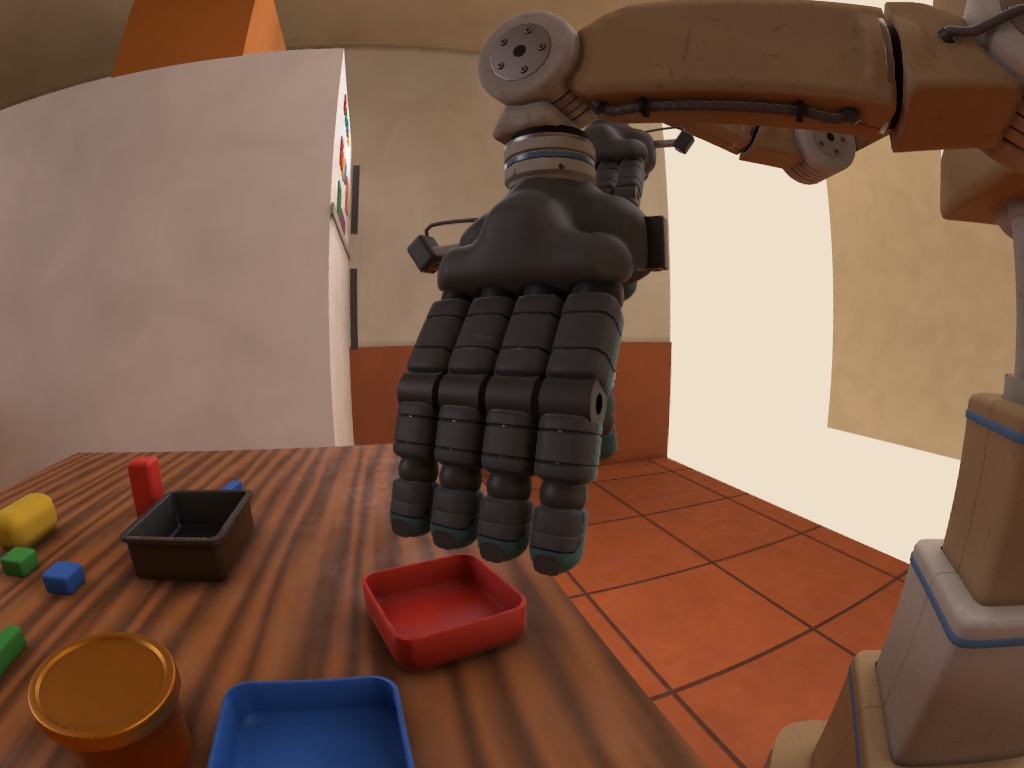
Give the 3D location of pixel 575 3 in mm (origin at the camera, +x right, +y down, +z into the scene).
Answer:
(379, -2273, 2223)

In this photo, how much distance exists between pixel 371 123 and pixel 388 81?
1.126 feet

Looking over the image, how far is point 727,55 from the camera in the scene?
198 millimetres

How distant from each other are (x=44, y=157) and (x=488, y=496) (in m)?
2.265

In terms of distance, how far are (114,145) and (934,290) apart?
217.43 inches

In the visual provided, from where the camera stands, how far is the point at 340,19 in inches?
88.59

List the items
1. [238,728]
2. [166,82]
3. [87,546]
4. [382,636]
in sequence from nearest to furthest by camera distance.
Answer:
[238,728] < [382,636] < [87,546] < [166,82]

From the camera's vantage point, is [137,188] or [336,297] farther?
[336,297]

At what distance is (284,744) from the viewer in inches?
7.29

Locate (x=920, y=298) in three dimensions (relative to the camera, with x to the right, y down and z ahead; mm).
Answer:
(3676, -769, 3173)

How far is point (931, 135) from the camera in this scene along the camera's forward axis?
0.548ft

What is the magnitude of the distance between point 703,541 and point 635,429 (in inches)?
56.69

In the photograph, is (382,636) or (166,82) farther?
(166,82)

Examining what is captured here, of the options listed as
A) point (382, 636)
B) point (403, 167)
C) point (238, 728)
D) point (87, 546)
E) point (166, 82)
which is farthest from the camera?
point (403, 167)

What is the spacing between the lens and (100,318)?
1289 millimetres

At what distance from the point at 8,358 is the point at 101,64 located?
2.391 m

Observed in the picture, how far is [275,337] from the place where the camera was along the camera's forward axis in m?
1.502

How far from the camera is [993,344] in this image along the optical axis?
8.121ft

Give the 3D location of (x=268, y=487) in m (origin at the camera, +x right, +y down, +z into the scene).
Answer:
(-0.343, 0.146, 0.606)

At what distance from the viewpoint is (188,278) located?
1.383 meters

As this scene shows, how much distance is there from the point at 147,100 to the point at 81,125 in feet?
1.057

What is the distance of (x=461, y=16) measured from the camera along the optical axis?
2.368m

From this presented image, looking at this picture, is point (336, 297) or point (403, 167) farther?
point (403, 167)
